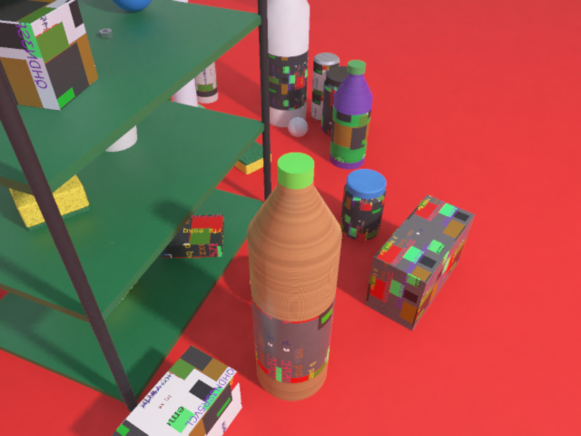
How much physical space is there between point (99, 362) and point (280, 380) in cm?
23.0

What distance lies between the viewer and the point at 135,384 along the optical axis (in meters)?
0.577

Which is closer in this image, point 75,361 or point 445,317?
point 75,361

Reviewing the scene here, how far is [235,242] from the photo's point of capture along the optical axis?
75.6 centimetres

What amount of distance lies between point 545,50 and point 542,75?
0.566ft

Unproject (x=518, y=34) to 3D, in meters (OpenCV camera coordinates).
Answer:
(0.672, -0.541, 1.432)

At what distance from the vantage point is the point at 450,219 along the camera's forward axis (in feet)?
2.194

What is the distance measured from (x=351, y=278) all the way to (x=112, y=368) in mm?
356

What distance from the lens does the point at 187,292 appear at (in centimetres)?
68.2

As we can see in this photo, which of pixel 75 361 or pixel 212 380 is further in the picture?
pixel 75 361

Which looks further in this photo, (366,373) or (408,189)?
(408,189)

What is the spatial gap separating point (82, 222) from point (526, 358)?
0.571 meters

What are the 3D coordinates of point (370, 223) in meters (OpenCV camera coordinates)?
(0.123, 0.009, 0.746)

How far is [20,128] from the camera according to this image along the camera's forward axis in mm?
315

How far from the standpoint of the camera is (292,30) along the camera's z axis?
0.897 metres

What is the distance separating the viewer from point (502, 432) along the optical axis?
0.548m

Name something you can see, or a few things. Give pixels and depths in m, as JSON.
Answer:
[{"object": "bottle", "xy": [350, 118], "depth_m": 0.848}, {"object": "ball", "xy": [298, 127], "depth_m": 0.975}]

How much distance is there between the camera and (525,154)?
0.962 metres
